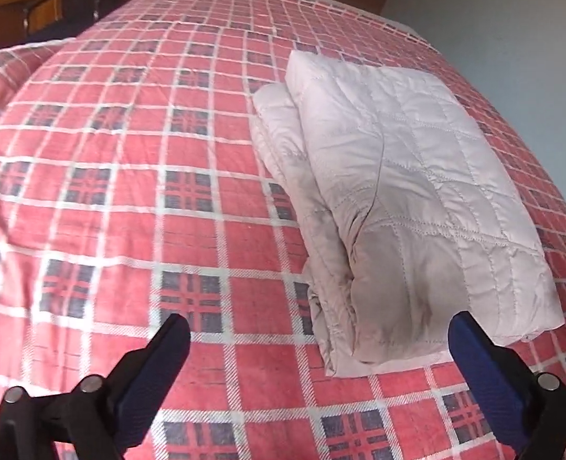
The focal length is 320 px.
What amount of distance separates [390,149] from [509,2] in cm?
168.5

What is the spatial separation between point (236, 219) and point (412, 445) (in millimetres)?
218

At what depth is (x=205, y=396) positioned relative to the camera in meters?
0.172

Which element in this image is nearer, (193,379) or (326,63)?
(193,379)

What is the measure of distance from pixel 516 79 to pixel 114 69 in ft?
5.062

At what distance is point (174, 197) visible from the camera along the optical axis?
0.855ft

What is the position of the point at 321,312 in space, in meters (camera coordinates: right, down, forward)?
(0.026, 0.058, 0.219)

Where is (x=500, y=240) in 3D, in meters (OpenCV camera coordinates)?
(0.154, 0.009, 0.192)

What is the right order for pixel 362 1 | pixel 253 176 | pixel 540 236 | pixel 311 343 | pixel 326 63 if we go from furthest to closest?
pixel 362 1, pixel 540 236, pixel 253 176, pixel 326 63, pixel 311 343

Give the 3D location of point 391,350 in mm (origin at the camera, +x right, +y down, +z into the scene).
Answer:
(51, 58, 141)

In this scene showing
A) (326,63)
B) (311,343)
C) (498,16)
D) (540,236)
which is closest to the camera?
(311,343)

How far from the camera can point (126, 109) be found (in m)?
0.320

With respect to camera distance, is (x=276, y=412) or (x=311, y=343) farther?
(x=311, y=343)

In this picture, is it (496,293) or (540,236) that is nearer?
(496,293)

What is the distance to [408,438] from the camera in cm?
17.4

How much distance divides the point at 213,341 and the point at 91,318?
0.086 meters

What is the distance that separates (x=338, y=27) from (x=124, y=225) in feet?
2.568

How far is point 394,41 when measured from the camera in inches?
31.74

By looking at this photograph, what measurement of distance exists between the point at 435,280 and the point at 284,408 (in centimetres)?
11.9

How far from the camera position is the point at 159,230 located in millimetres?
238

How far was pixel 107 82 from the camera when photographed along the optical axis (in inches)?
13.68

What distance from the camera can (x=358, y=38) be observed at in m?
0.704

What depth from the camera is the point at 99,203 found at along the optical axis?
0.239m
